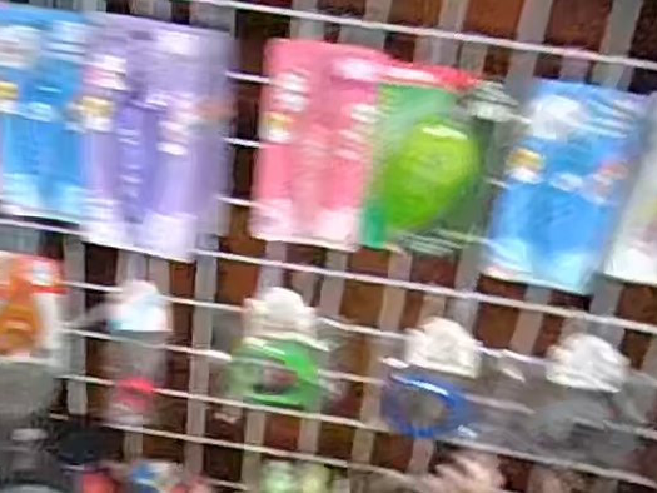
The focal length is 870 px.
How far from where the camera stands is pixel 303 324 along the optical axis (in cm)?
69.6

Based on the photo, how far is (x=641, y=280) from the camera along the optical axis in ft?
2.065

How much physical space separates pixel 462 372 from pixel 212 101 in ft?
0.957

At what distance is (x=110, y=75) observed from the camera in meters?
0.538

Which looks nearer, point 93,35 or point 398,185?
point 93,35

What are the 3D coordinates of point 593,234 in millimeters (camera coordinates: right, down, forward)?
(188, -8, 625)

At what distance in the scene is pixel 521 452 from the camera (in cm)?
73.6

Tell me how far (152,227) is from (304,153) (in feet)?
0.401

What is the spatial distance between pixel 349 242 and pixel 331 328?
0.261ft

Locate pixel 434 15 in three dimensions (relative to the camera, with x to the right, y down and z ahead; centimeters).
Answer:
(6.9, -15.1, 57.1)

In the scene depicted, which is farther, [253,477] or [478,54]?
[253,477]

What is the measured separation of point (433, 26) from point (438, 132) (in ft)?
0.242

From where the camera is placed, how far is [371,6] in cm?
57.3

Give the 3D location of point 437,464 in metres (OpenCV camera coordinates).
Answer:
(0.094, 0.188, 0.755)

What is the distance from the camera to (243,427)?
768 millimetres

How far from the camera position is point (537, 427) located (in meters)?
0.724

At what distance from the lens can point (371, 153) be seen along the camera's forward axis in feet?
2.039

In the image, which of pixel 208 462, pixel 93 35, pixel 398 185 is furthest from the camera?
pixel 208 462

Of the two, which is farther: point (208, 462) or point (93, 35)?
point (208, 462)

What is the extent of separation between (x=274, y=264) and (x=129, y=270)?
0.117 m

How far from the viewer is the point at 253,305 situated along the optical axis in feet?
2.285

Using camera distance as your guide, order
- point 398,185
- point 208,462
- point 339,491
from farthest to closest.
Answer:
1. point 208,462
2. point 339,491
3. point 398,185

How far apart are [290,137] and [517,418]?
305 mm
